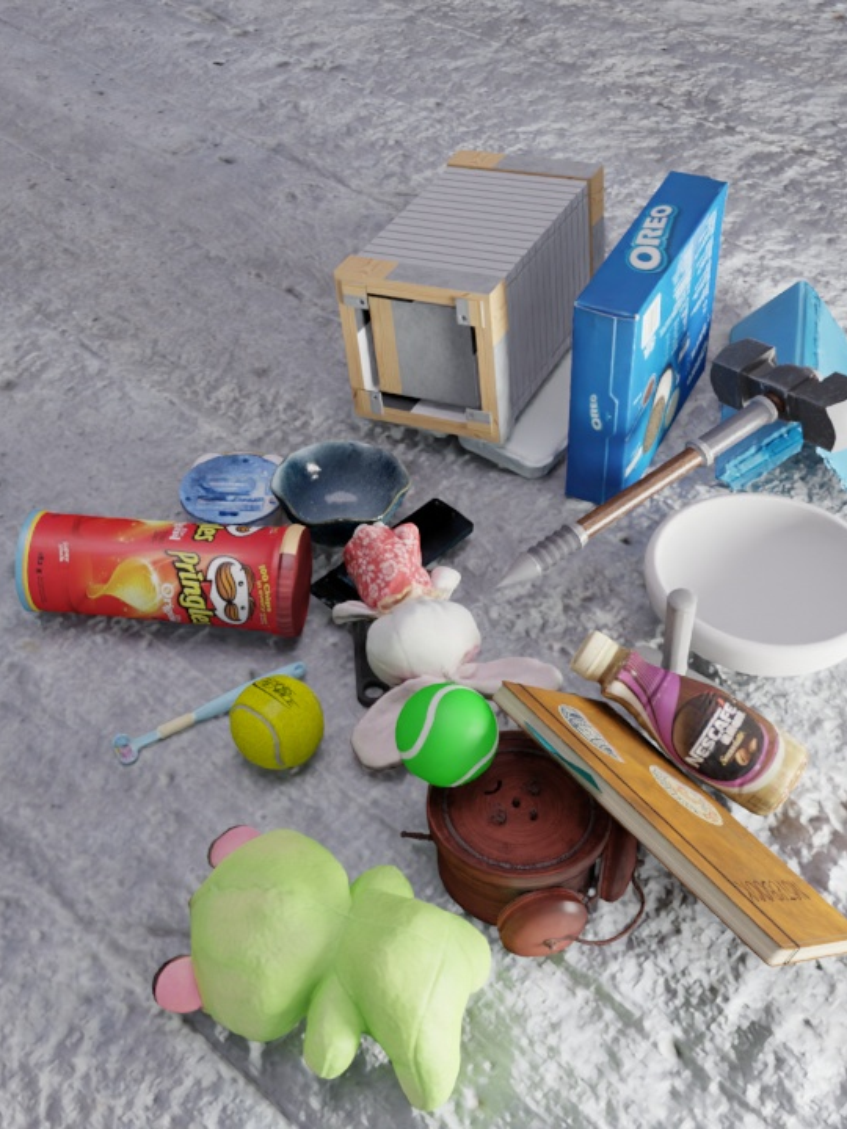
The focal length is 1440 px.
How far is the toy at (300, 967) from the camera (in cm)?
86.0
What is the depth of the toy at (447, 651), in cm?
104.7
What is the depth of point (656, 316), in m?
1.198
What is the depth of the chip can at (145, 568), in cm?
110.7
